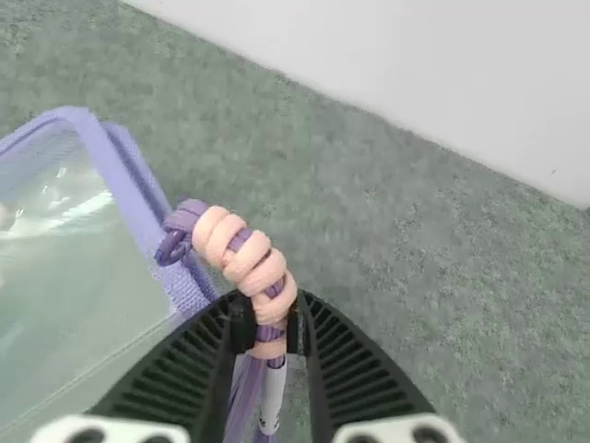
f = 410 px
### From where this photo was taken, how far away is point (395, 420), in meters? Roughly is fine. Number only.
0.07

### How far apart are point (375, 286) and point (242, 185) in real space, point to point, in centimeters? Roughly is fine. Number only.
13

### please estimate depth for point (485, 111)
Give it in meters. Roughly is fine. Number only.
0.39

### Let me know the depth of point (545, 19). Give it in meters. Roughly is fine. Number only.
0.31

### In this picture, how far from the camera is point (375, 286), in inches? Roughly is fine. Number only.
12

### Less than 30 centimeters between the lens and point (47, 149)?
Yep

